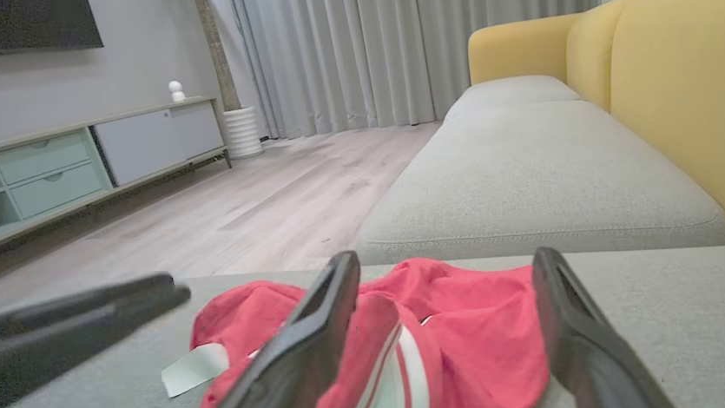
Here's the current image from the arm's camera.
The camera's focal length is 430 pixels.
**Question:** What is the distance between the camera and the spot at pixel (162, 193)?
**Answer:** 2.83 m.

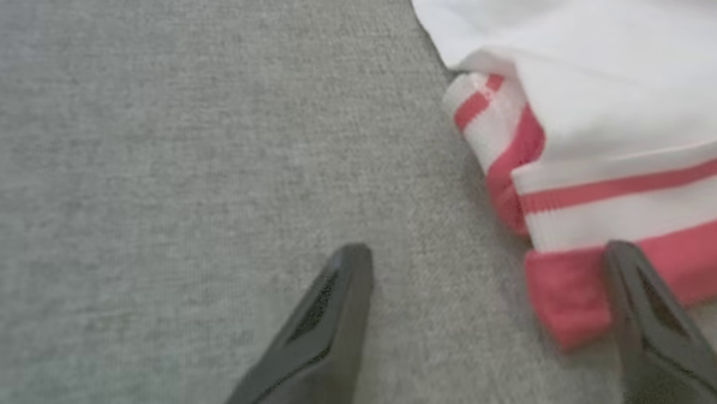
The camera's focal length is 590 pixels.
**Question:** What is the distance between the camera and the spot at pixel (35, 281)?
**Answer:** 0.10 m.

